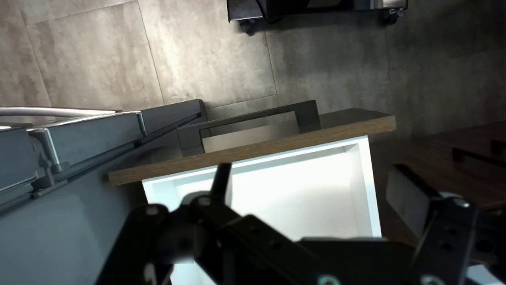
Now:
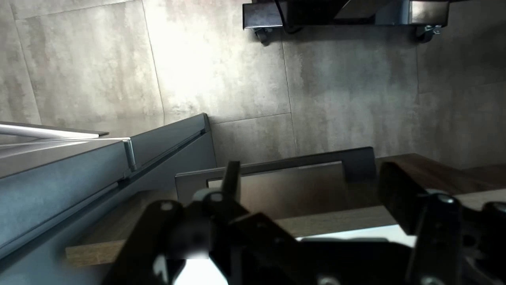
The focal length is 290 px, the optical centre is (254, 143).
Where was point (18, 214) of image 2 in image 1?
[79, 148]
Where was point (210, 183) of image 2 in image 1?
[202, 133]
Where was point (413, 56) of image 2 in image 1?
[383, 37]
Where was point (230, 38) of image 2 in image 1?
[218, 30]
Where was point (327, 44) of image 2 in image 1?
[305, 31]
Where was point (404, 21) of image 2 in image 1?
[371, 6]
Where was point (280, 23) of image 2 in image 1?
[261, 15]
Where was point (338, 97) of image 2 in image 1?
[318, 78]
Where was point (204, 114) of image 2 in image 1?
[200, 100]
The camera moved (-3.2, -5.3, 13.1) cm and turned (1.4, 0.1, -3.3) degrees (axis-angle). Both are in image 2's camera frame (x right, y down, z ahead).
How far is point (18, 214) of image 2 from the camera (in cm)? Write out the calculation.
In image 1: (79, 148)
Lens distortion: small
With the camera's turn undone = (79, 148) rotated by (-1.4, -0.1, 3.3) degrees = (78, 145)
Shift in y = 145 - 214 = -69 px
Pixels from centre = 145 - 143 = 2 px
Depth = (focal length * move down - pixels from centre * move ahead) / shift = (290 * (-5.3) - 2 * 13.1) / (-69) = (-1537 - 26.2) / (-69) = -1563.2 / (-69) = 22.7 cm
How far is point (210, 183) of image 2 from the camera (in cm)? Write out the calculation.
In image 1: (202, 133)
Lens distortion: small
With the camera's turn undone = (202, 133) rotated by (-1.4, -0.1, 3.3) degrees = (202, 137)
Shift in y = 137 - 183 = -46 px
Pixels from centre = 137 - 143 = -6 px
Depth = (focal length * move down - pixels from centre * move ahead) / shift = (290 * (-5.3) - (-6) * 13.1) / (-46) = (-1537 - (-78.6)) / (-46) = -1458.4 / (-46) = 31.7 cm
